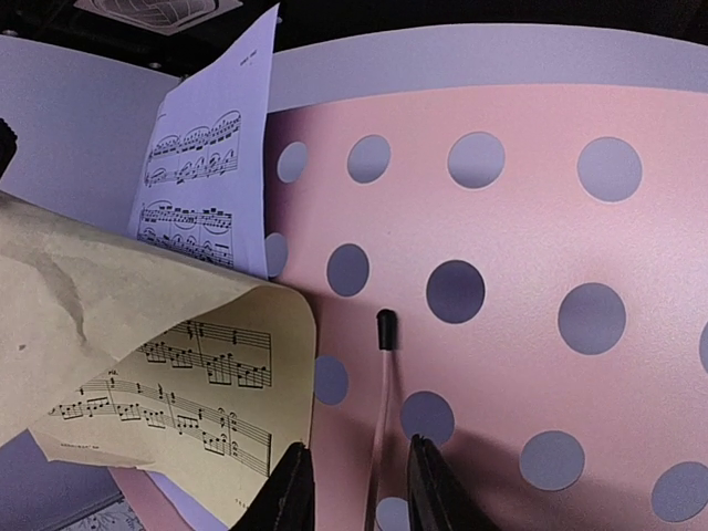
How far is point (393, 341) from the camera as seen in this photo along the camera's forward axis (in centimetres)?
12.4

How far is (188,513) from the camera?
187mm

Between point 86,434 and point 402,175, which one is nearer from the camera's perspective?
point 402,175

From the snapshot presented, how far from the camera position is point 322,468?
136 millimetres

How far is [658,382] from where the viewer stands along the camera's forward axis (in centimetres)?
7.4

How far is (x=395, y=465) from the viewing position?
11.7 cm

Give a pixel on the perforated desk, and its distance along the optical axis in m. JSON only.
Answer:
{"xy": [531, 245], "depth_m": 0.101}

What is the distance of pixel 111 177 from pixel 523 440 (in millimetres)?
793

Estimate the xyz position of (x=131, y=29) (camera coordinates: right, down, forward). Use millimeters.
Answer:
(-1954, -2032, 2445)

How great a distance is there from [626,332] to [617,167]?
46 mm

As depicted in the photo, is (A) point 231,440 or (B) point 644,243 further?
(A) point 231,440

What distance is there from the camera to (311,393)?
0.467ft

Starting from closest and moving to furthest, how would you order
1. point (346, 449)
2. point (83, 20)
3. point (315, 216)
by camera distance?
point (346, 449) < point (315, 216) < point (83, 20)

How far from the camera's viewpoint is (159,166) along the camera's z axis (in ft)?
0.810

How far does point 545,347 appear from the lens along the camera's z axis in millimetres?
95

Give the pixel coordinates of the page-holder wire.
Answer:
(384, 377)

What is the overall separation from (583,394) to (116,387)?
8.32 inches

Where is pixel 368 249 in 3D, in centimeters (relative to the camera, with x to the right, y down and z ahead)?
(0.5, -0.5, 13.5)

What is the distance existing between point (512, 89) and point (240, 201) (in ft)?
0.393
